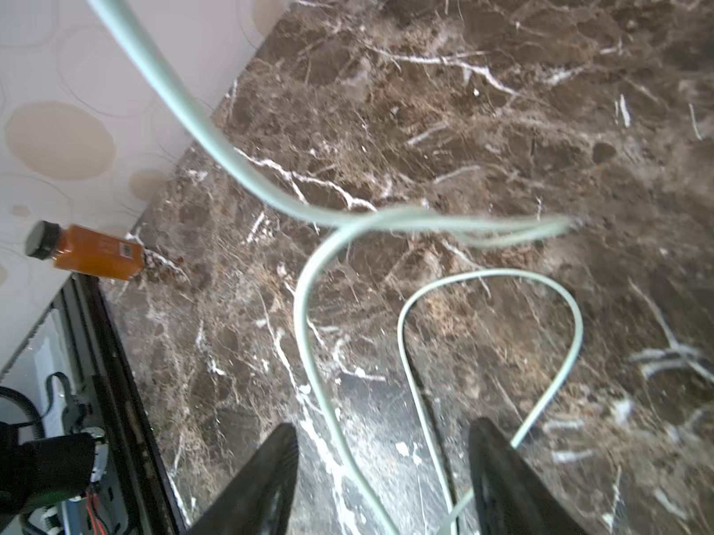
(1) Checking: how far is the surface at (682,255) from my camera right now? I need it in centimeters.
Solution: approximately 17.5 cm
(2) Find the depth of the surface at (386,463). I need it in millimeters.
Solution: approximately 233 mm
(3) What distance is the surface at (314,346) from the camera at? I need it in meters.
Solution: approximately 0.291 m
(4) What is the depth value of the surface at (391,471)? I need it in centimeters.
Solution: approximately 23.1 cm
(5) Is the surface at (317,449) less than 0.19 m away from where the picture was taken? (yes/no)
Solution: no
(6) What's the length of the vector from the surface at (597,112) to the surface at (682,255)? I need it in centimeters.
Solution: approximately 11.8 cm
